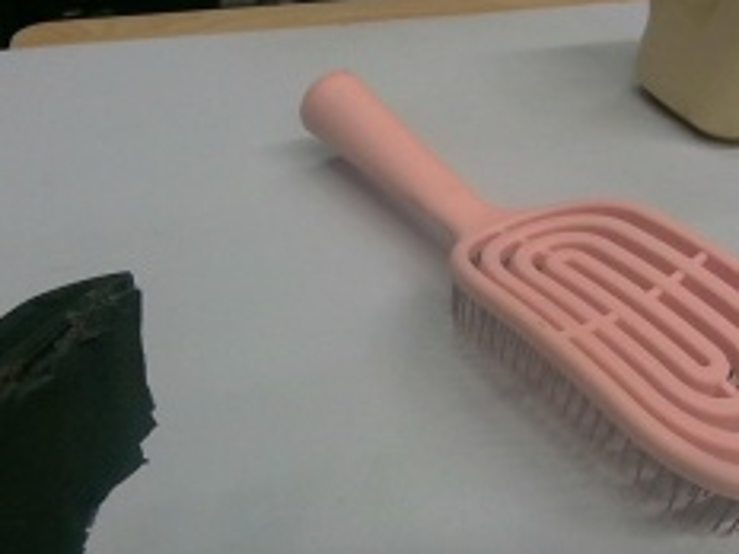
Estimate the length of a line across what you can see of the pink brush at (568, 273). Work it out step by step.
True size ≈ 6.4 cm
Edge pixels: (498, 352), (630, 205)
Apparent size = √((630 − 498)² + (352 − 205)²) = 198 px
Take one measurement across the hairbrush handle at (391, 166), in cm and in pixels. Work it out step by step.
True size ≈ 2.1 cm
Edge pixels: (377, 183), (416, 141)
Apparent size = √((416 − 377)² + (183 − 141)²) = 57 px
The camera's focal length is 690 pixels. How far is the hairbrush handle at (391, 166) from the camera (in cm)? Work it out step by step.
Depth = focal length × true size / apparent size = 690 × 2.1 / 57 = 25.4 cm
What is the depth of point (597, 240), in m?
0.215
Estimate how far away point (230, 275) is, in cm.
24.6
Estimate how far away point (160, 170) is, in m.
0.295
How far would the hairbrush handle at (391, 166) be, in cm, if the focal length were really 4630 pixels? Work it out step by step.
Depth = focal length × true size / apparent size = 4630 × 2.1 / 57 = 170.6 cm
